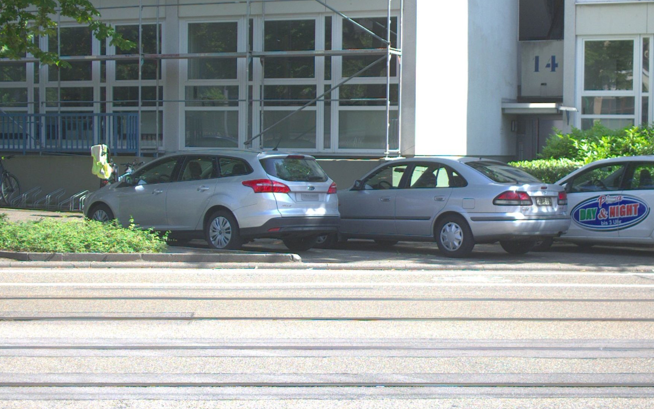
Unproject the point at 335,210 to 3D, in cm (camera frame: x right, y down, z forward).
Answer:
(12, 9, 1830)

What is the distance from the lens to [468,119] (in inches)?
1131

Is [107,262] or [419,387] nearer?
[419,387]

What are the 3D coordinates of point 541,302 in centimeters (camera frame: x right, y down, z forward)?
(211, 96, 1277)

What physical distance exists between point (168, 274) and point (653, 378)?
8.13 m

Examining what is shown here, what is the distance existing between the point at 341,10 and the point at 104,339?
17.7 m

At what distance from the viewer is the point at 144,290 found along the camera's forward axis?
1359 cm

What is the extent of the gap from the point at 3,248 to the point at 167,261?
2323mm

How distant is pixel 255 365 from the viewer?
29.6ft

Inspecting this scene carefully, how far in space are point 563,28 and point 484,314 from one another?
2530 centimetres

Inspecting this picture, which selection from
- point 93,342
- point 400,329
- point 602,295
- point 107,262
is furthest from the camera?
point 107,262

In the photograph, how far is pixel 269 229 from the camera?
17.7 metres

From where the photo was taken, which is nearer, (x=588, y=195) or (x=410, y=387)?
(x=410, y=387)

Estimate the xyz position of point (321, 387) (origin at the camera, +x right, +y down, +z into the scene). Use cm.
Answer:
(-3, 115, 820)

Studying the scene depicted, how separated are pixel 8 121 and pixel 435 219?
13188 mm

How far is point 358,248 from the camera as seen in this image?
20.6 meters

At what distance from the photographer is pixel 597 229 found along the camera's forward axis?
758 inches

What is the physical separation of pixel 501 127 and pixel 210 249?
15.0 m

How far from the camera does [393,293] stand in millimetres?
13483

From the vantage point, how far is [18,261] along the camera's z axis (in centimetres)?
1651

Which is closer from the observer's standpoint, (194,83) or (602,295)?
(602,295)

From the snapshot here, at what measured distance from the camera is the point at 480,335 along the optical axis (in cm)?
1055

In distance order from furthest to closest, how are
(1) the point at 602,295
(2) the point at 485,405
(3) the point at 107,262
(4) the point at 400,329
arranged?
(3) the point at 107,262, (1) the point at 602,295, (4) the point at 400,329, (2) the point at 485,405
